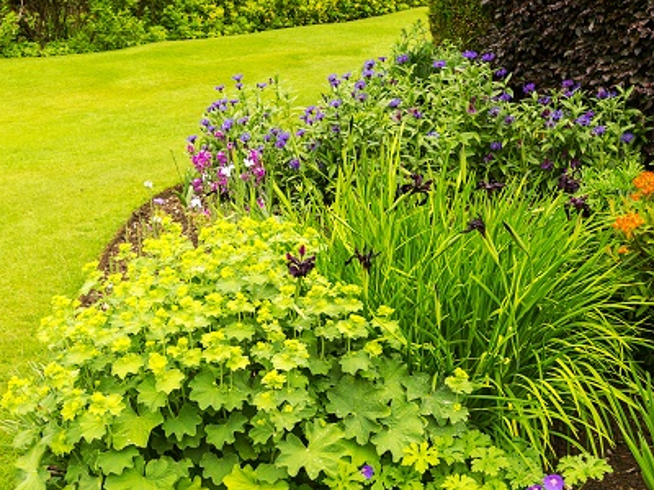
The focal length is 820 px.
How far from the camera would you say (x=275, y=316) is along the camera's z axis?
2688 mm

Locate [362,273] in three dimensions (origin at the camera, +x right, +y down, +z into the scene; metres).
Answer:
(0.13, 0.11, 3.05)

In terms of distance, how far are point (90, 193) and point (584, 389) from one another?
13.0ft

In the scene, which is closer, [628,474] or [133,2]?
[628,474]

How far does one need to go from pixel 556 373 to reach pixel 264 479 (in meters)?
1.19

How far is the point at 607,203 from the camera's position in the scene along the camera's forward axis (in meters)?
3.96

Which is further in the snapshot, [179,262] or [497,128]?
[497,128]

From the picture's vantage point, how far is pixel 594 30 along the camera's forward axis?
16.2 feet

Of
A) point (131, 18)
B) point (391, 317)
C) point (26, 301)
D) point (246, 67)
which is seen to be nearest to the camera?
point (391, 317)

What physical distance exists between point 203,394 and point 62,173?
4.31 meters

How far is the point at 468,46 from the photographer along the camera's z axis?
625 cm

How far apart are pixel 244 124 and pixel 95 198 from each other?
52.8 inches

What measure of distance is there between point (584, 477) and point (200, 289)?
1.41m

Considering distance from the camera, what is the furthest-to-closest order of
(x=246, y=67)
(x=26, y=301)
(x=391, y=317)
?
1. (x=246, y=67)
2. (x=26, y=301)
3. (x=391, y=317)

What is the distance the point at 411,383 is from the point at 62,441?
1.13 metres

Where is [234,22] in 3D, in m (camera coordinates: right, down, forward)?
(-1.39, -3.35, 12.45)

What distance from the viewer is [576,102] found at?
475 cm

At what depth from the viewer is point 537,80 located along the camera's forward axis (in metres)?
5.53

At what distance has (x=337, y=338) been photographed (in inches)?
109

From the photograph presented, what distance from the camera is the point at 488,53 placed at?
17.7 ft

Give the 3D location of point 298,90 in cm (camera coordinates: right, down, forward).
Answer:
(-29, -154, 823)

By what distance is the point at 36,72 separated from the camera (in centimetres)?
991

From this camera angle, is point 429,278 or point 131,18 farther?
point 131,18
